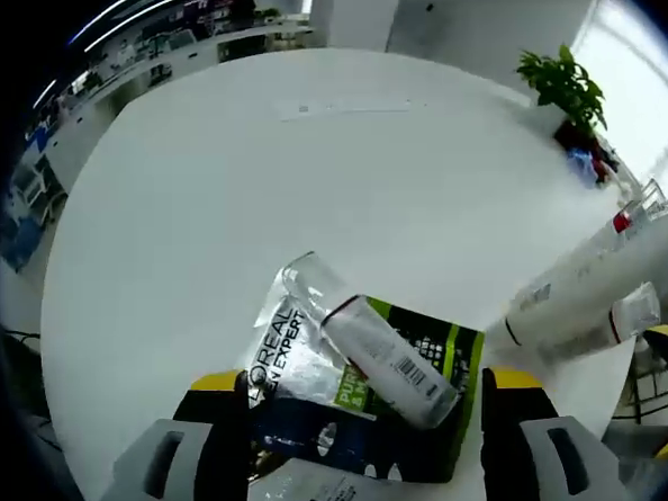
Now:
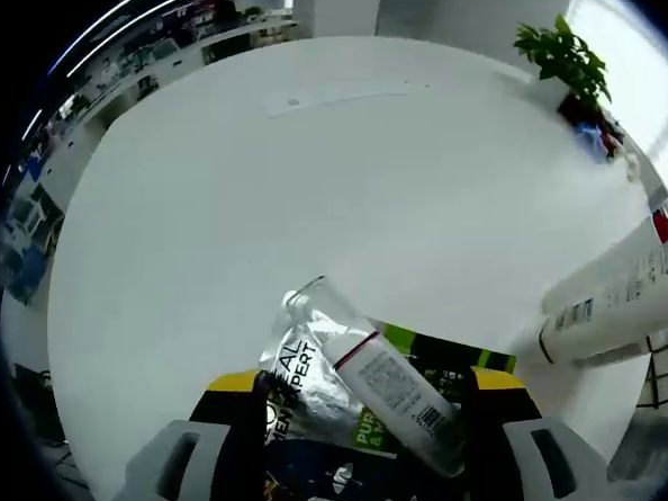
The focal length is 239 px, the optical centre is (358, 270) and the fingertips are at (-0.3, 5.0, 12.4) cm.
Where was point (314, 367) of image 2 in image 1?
[302, 331]
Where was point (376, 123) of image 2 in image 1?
[378, 135]
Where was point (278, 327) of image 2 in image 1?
[272, 297]
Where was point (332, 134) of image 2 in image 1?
[336, 141]
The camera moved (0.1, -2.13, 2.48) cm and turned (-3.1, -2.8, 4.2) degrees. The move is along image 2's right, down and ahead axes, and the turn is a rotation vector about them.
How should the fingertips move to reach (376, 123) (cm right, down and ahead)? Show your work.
Match in image 1: (378, 135)
Lens distortion: too large to triangulate
Depth by eye ≈ 22.9 cm
Right of the camera ≈ 2.0 cm
Down from the camera ≈ -16.4 cm
From the fingertips = (right, down, depth) − fingertips = (2.0, -16.4, 22.9) − (-0.3, 5.0, 12.4) = (2.3, -21.4, 10.5) cm
Would closing now pinch that exact spot? no
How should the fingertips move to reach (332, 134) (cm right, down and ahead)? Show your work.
Match in image 1: (336, 141)
Lens distortion: too large to triangulate
Depth by eye ≈ 21.3 cm
Right of the camera ≈ -2.6 cm
Down from the camera ≈ -13.8 cm
From the fingertips = (right, down, depth) − fingertips = (-2.6, -13.8, 21.3) − (-0.3, 5.0, 12.4) = (-2.3, -18.8, 8.9) cm
Would closing now pinch that exact spot? no
